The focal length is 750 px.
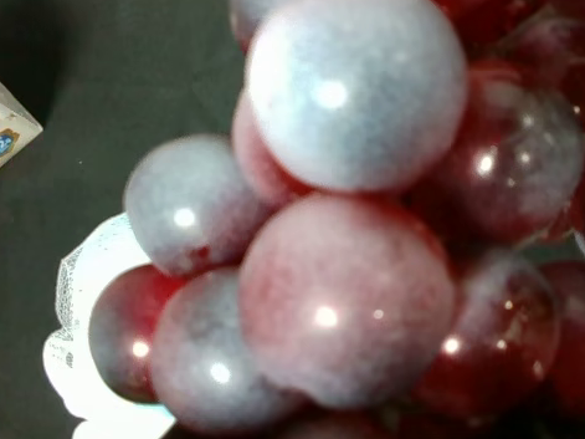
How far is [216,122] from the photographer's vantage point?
0.38 meters

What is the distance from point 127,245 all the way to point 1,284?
0.12m

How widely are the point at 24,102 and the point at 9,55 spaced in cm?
2.7

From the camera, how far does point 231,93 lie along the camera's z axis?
1.239 feet

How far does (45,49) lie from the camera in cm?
39.1

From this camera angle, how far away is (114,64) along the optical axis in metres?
0.39

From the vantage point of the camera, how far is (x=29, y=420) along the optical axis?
1.209ft

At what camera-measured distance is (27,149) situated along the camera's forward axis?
1.262ft

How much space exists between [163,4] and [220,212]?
320mm

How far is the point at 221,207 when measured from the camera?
0.302ft

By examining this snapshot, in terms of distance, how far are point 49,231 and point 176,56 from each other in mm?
107

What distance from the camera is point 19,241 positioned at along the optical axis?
1.246 ft

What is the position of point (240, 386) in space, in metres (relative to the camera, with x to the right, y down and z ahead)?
(-0.005, 0.018, 0.080)

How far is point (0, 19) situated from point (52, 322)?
0.515ft

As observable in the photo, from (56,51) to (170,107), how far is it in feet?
0.22

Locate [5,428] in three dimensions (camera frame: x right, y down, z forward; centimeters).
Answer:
(-13.5, 9.9, 36.9)

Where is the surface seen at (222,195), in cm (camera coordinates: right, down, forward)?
(-0.8, -0.3, 9.2)

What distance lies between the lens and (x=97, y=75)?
0.39 metres
